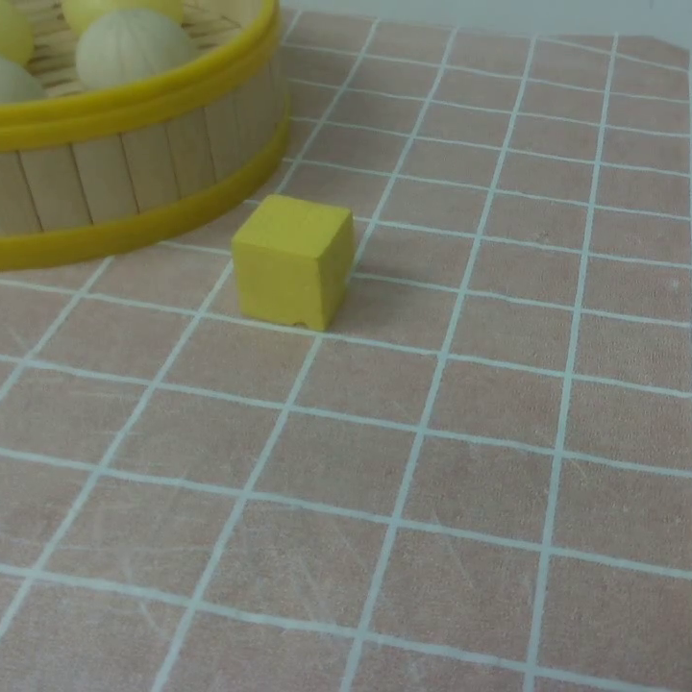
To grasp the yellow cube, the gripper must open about 4 centimeters.
